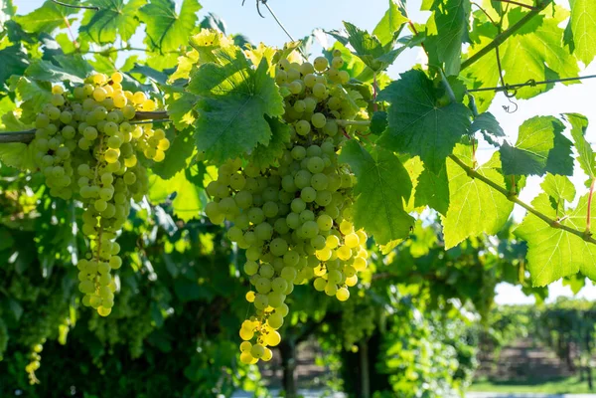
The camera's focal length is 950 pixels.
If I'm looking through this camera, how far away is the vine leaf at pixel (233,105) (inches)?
32.5 in
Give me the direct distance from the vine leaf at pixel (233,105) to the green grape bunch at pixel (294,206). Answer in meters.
0.102 m
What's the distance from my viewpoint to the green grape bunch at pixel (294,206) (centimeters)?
81.7 cm
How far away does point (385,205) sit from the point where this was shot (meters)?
0.870 m
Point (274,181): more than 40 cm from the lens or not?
yes
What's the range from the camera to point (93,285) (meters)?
0.982 m
